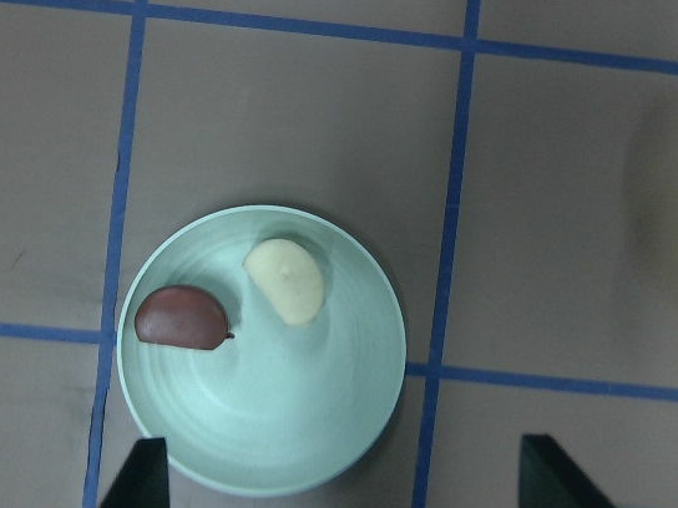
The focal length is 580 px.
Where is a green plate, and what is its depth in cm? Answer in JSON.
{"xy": [268, 415], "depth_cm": 42.4}
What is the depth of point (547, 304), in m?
0.43
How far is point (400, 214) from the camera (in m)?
0.43
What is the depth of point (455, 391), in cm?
42.9
